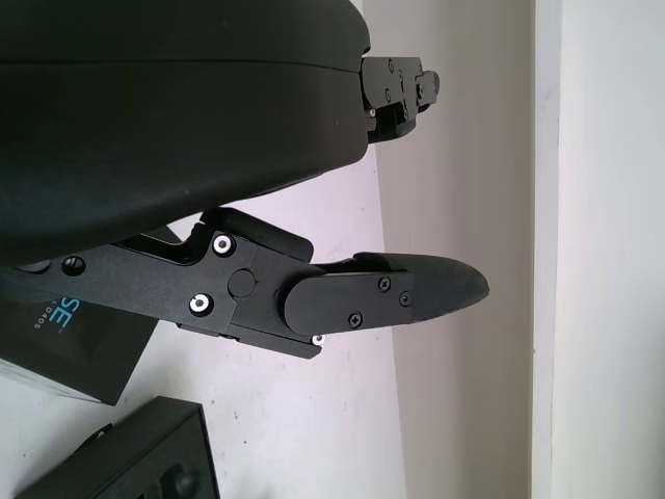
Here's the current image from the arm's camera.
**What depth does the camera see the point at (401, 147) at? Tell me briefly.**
Close to 24.3 inches.

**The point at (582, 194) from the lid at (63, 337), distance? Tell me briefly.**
Roughly 23.9 inches in a straight line.

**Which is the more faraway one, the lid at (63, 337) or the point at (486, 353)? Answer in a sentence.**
The point at (486, 353) is deeper.

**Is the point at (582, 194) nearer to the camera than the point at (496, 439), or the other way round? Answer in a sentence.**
It looks like the point at (582, 194) is nearer.

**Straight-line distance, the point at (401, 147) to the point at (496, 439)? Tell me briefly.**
Roughly 20.5 inches in a straight line.

